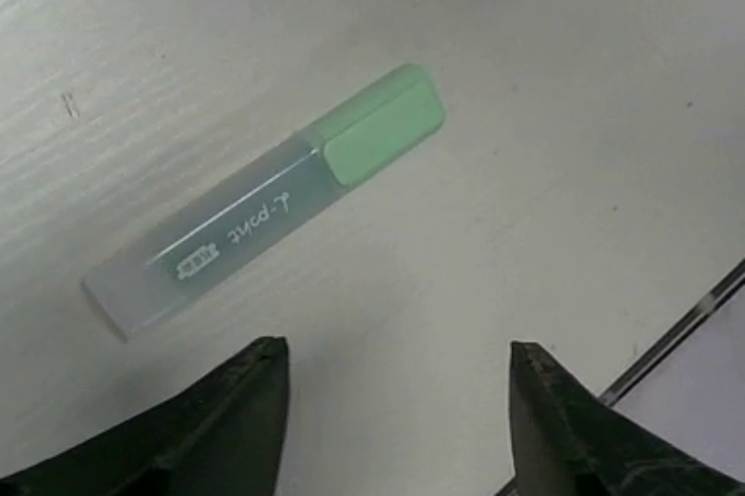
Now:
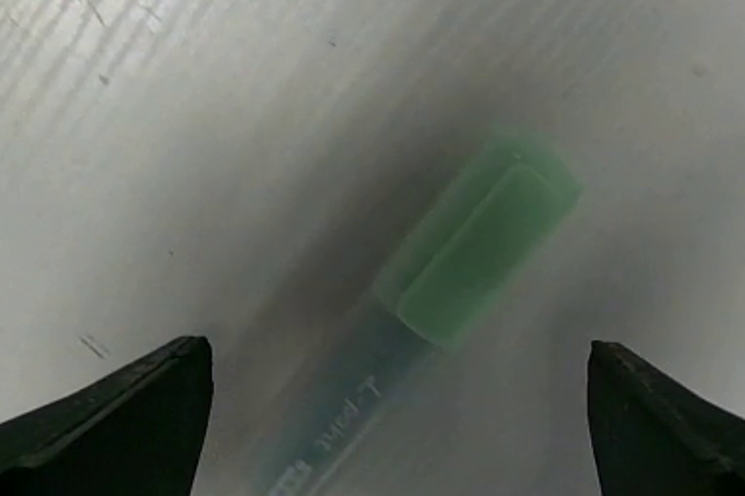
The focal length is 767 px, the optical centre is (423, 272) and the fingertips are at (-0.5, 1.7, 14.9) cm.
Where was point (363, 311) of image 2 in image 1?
[292, 143]
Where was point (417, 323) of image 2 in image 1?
[334, 165]
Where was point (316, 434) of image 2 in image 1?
[230, 227]
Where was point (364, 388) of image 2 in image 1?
[278, 200]
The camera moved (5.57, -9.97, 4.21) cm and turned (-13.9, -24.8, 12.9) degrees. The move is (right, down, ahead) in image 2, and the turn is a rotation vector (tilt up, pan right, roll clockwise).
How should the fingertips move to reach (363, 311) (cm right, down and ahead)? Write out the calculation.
Match in image 1: (292, 143)
Lens distortion: small
Without the rotation = (292, 143) rotated by (13.9, 24.8, -12.9) degrees = (580, -68)
Parallax in y = -68 - 311 = -379 px
Pixels from centre = -68 - 272 = -340 px
Depth = (focal length · move down - pixels from centre · move ahead) / parallax = (767 · (-9.97) - (-340) · 4.21) / (-379) = (-7646.99 - (-1431.4)) / (-379) = -6215.59 / (-379) = 16.4 cm
Right of the camera = (x - centre x) · depth / focal length = (363 - 423) · 16.4 / 767 = -1.3 cm
Down from the camera = (y - centre y) · depth / focal length = (311 - 272) · 16.4 / 767 = 0.8 cm
Offset = (right, down, depth) - fingertips = (-1.3, 0.8, 16.4) - (-0.5, 1.7, 14.9) = (-0.8, -0.9, 1.5) cm
Is that point where the fingertips would close? no
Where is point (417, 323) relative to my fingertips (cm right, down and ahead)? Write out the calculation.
Match in image 1: (334, 165)
Lens distortion: small
Without the rotation = (334, 165) rotated by (13.9, 24.8, -12.9) degrees = (631, -60)
Parallax in y = -60 - 323 = -383 px
Pixels from centre = -60 - 272 = -332 px
Depth = (focal length · move down - pixels from centre · move ahead) / parallax = (767 · (-9.97) - (-332) · 4.21) / (-383) = (-7646.99 - (-1397.72)) / (-383) = -6249.27 / (-383) = 16.3 cm
Right of the camera = (x - centre x) · depth / focal length = (417 - 423) · 16.3 / 767 = -0.1 cm
Down from the camera = (y - centre y) · depth / focal length = (323 - 272) · 16.3 / 767 = 1.1 cm
Offset = (right, down, depth) - fingertips = (-0.1, 1.1, 16.3) - (-0.5, 1.7, 14.9) = (0.4, -0.6, 1.4) cm
Is that point where the fingertips would close? maybe
